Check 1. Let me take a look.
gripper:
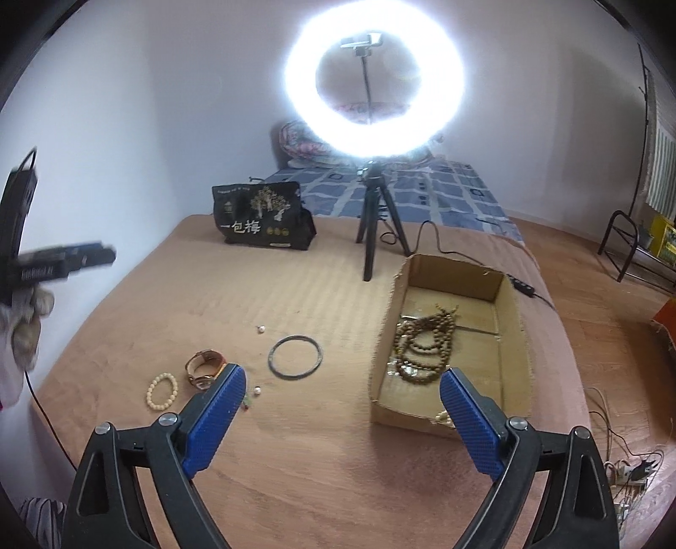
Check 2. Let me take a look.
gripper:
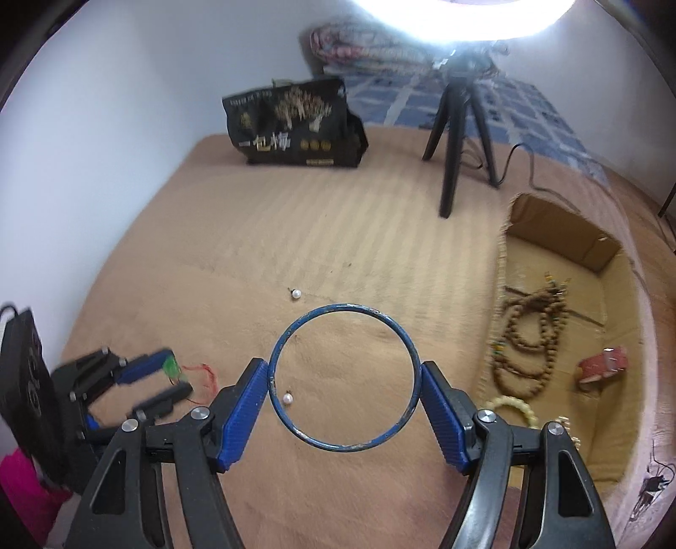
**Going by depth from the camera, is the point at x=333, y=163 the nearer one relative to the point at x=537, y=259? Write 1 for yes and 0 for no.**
0

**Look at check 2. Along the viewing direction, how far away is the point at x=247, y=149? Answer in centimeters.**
39.5 centimeters.

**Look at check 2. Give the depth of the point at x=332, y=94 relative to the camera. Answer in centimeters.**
27.3 centimeters.

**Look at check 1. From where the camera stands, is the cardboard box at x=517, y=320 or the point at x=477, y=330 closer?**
The cardboard box at x=517, y=320.

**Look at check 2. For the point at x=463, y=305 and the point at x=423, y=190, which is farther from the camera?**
The point at x=423, y=190.

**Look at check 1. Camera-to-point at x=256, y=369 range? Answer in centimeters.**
32.0 centimeters.

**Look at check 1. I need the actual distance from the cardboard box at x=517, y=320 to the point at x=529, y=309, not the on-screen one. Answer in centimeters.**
14.1 centimeters.

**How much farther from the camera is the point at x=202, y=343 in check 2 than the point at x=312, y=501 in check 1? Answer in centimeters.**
5.8 centimeters.

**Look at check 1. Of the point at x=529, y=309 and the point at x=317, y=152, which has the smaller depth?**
The point at x=529, y=309.

